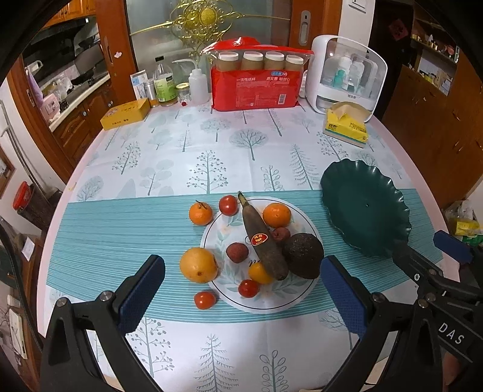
**What does the stemmed mandarin measure across? Tell me briefly.**
The stemmed mandarin is approximately 42 millimetres in width.

**distance from camera to the small orange-yellow fruit? Answer in a sentence.**
Relative to the camera, the small orange-yellow fruit sits at a depth of 243 millimetres.

**Find the distance between the stemmed mandarin at (201, 213) and the small orange-yellow fruit at (259, 273). Reply in plain English.**
Straight-line distance, the stemmed mandarin to the small orange-yellow fruit: 130 millimetres.

**I need to know which of the stemmed mandarin and the large orange is farther from the camera. Answer in a sentence.**
Between the stemmed mandarin and the large orange, the one lying at greater depth is the stemmed mandarin.

**distance from the avocado at (303, 255) to the cherry tomato at (248, 288)? Answer in a sentence.**
The 3D distance between the avocado and the cherry tomato comes to 87 millimetres.

